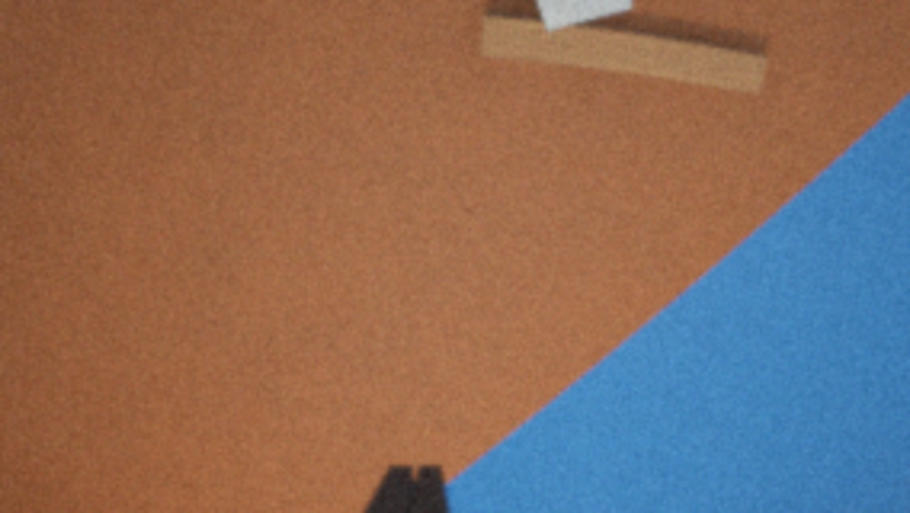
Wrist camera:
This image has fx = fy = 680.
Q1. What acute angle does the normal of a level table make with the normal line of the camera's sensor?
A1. 35°.

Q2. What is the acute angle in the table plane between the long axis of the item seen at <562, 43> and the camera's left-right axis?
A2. 3°.

